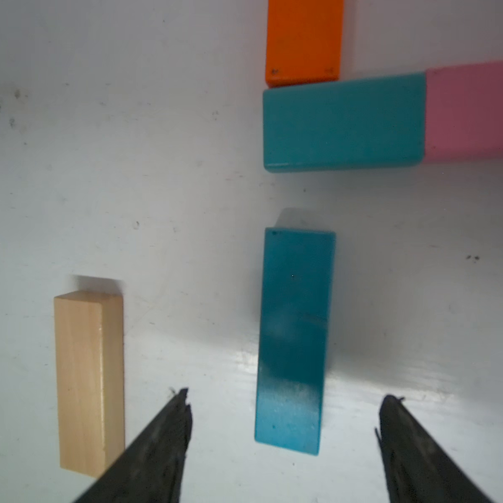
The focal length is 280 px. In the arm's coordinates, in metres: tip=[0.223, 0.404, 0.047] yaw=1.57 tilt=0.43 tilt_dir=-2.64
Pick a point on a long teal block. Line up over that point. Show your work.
Long teal block: pixel (291, 326)
Spot straight below the gripper: (301, 374)
Gap right in the picture ~ -0.005 m
Gap up in the picture ~ 0.020 m
Picture right, in the arm's axes = (cos(yaw), sin(yaw)) = (cos(1.57), sin(1.57)) = (0.001, 1.000)
Picture up, in the arm's axes = (-sin(yaw), cos(yaw)) = (-1.000, 0.001)
Move = gap right * picture right + gap up * picture up = -0.005 * (0.001, 1.000) + 0.020 * (-1.000, 0.001) = (-0.020, -0.005) m
Target = tip + move = (0.223, 0.404) + (-0.020, -0.005) = (0.203, 0.399) m
Distance to move = sqrt((-0.020)**2 + (-0.005)**2) = 0.021 m
Lined up before the move (within 0.02 m)? 0.021 >= 0.02, so no
